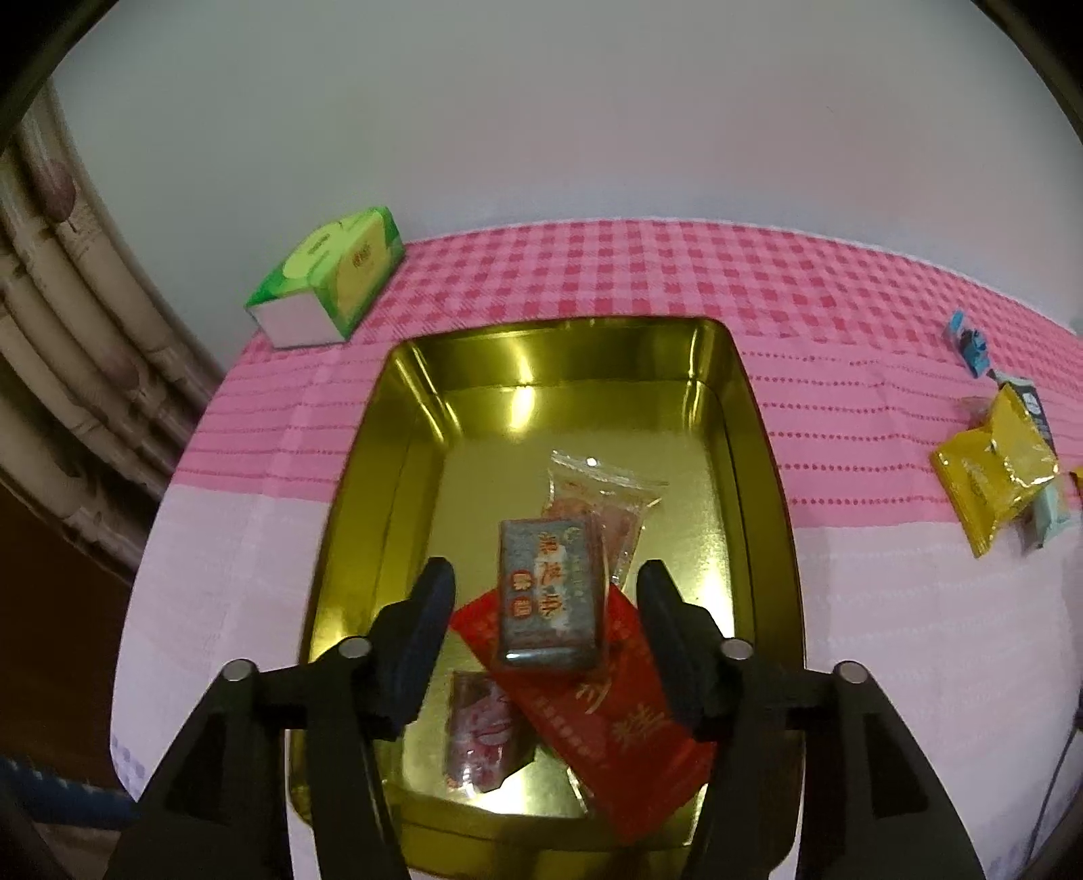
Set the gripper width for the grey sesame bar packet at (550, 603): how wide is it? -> 3.4cm
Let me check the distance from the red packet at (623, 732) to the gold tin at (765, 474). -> 10.7cm
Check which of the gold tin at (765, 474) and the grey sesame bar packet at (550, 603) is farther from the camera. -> the gold tin
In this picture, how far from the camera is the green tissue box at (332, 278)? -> 27.4cm
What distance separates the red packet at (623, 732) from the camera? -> 10.7cm
